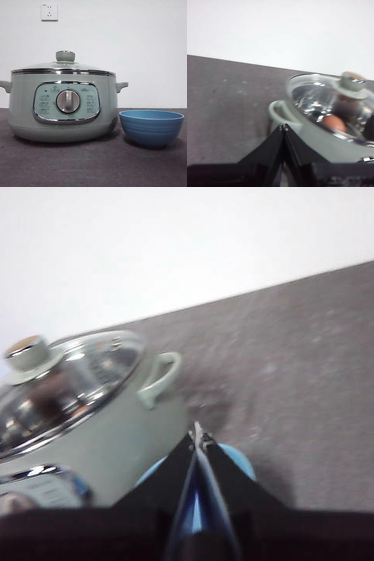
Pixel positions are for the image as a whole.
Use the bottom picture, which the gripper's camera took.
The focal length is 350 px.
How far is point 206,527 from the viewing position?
10.6 cm

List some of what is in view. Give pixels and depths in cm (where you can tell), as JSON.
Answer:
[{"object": "steamer", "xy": [91, 429], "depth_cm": 32.2}, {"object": "plate", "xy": [241, 461]}]

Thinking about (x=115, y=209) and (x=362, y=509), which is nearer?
(x=362, y=509)

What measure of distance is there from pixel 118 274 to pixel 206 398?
1.722ft

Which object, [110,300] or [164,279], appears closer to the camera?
[164,279]

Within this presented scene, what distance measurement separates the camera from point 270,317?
65.5 centimetres

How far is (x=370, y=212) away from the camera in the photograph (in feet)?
2.08

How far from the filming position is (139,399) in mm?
354

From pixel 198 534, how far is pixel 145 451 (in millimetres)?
285

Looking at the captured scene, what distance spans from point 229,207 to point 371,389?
49.3cm

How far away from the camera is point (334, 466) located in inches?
13.17

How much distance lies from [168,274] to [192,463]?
0.80 metres

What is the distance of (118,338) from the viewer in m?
0.45

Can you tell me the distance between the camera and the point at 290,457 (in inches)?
14.36

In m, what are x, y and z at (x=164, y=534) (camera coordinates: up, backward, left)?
(-0.031, -0.067, 0.004)

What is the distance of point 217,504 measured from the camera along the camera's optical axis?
0.280 ft

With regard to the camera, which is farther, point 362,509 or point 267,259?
point 267,259

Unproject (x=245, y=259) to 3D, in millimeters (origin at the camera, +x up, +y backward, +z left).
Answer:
(252, -771, -130)
